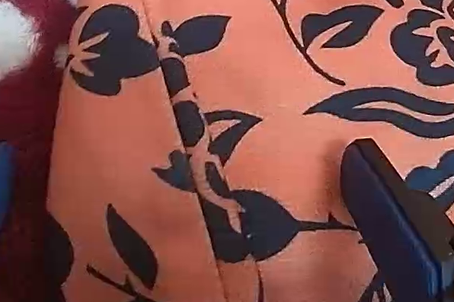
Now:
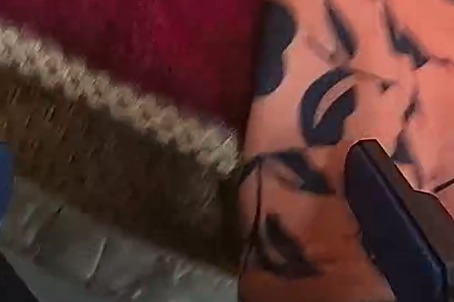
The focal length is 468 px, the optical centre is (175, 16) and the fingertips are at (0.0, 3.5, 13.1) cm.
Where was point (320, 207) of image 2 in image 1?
out of view
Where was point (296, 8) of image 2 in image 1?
[70, 231]
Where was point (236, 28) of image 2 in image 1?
[28, 240]
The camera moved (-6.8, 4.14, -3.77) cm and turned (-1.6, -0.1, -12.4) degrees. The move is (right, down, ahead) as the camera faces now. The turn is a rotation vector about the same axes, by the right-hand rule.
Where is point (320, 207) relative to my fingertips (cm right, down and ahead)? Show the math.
Match in image 1: out of view, so can't triangulate
Estimated depth ≈ 11.3 cm
Right of the camera ≈ 3.9 cm
Down from the camera ≈ 5.1 cm
Offset = (right, down, depth) - fingertips = (3.9, 5.1, 11.3) - (0.0, 3.5, 13.1) = (3.9, 1.6, -1.8) cm
Between the fingers? maybe
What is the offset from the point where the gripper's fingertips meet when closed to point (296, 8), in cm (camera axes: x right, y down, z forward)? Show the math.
Match in image 1: (70, 231)
Lens distortion: large, but it mostly cancels out here
Corrected for the turn = (70, 231) rotated by (1.6, 0.1, 12.4) degrees = (30, 188)
Shift in x = 30 - 296 = -266 px
Pixels from centre = 30 - 175 = -145 px
Depth = (focal length · move right - pixels from centre · move ahead) / shift = (468 · (-6.8) - (-145) · (-3.77)) / (-266) = (-3182.4 - 546.65) / (-266) = -3729.05 / (-266) = 14.0 cm
Right of the camera = (x - centre x) · depth / focal length = (296 - 175) · 14.0 / 468 = 3.6 cm
Down from the camera = (y - centre y) · depth / focal length = (8 - 16) · 14.0 / 468 = -0.2 cm
Offset = (right, down, depth) - fingertips = (3.6, -0.2, 14.0) - (0.0, 3.5, 13.1) = (3.6, -3.7, 0.9) cm
Between the fingers? no
